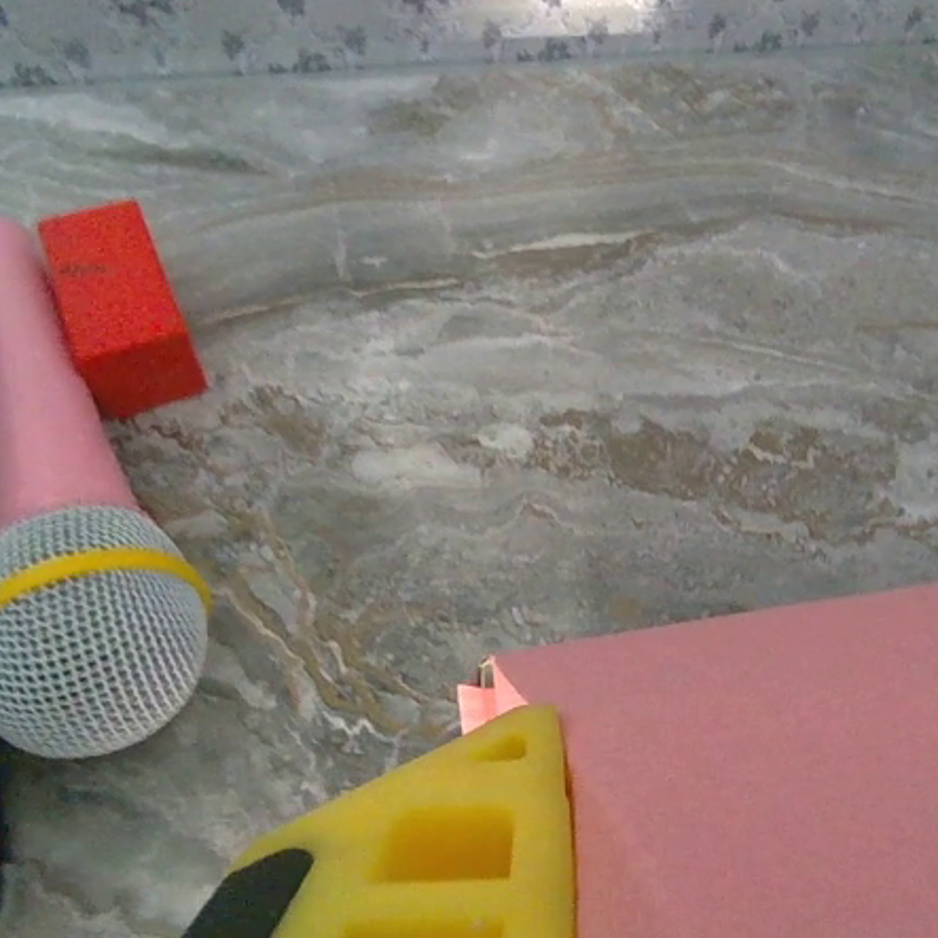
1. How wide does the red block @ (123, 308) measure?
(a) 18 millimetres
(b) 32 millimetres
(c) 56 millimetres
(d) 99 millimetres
b
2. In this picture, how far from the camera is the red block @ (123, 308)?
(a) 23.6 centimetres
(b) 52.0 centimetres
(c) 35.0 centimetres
a
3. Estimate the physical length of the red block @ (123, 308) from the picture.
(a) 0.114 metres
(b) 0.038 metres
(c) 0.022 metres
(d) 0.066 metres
d
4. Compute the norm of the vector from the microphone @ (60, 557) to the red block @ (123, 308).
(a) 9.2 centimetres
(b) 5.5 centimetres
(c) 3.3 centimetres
a
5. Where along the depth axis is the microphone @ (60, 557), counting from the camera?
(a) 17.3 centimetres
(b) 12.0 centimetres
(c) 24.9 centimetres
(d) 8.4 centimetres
a
